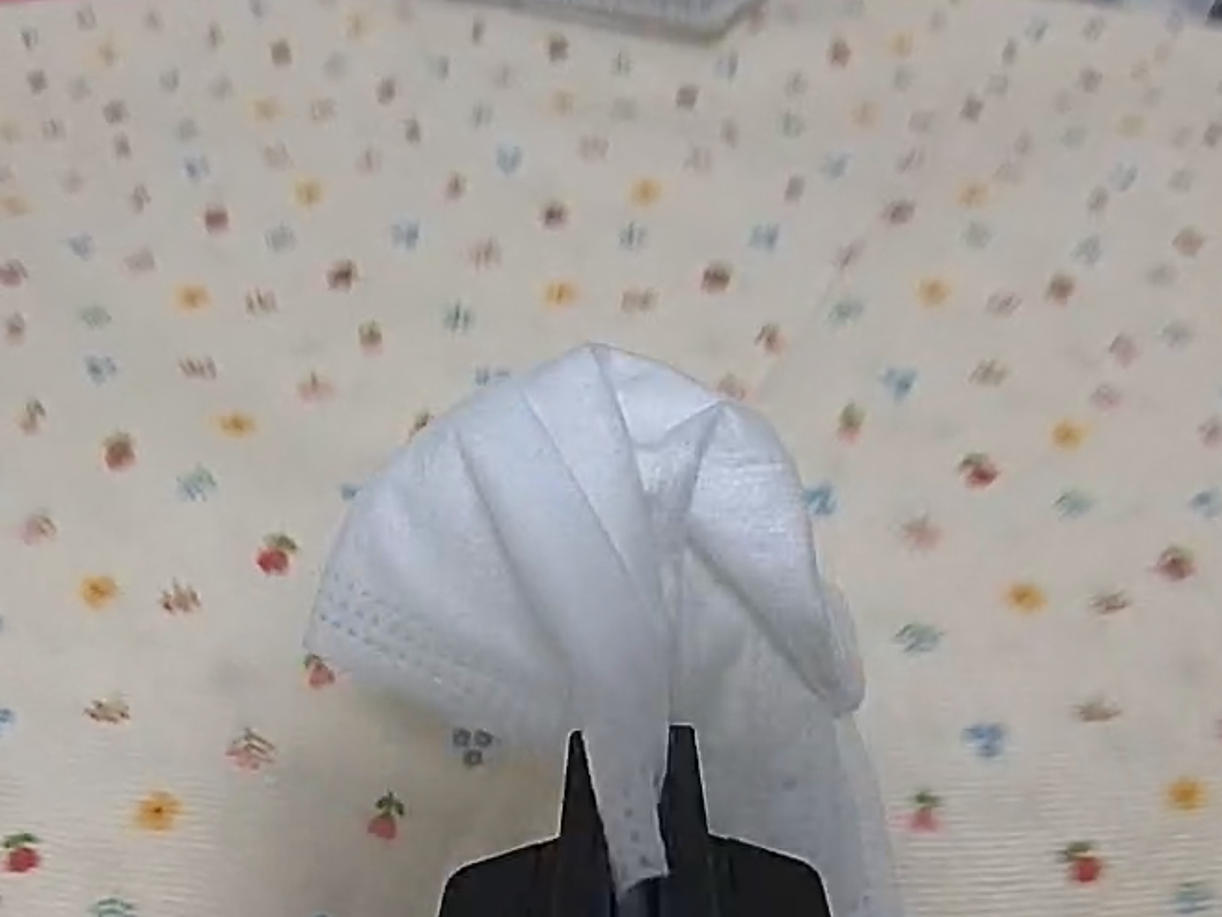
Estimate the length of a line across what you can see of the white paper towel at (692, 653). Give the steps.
Physical size ≈ 7.7 cm
Edges: (411, 440), (879, 794)
Size in pixels = √((879 - 411)² + (794 - 440)²) = 587 px
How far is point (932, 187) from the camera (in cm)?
30.2
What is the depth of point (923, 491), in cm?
22.9
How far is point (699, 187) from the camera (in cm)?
29.7
